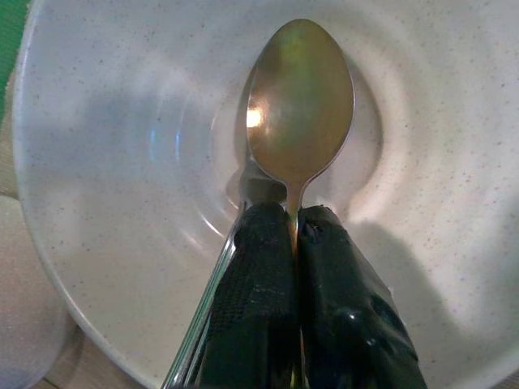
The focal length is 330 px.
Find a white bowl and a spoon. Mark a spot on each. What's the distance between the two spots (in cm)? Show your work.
White bowl: at (130, 146), depth ~ 13.3 cm
Spoon: at (300, 109), depth ~ 11.5 cm
Gap in the image plane ~ 6.7 cm
Depth gap = 13.3 - 11.5 = 1.8 cm
Straight-line distance = sqrt(gap in the image plane**2 + depth gap**2) = sqrt(6.7**2 + 1.8**2) = 6.9 cm
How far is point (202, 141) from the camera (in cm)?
13.9
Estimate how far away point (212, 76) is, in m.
0.13
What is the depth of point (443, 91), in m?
0.10
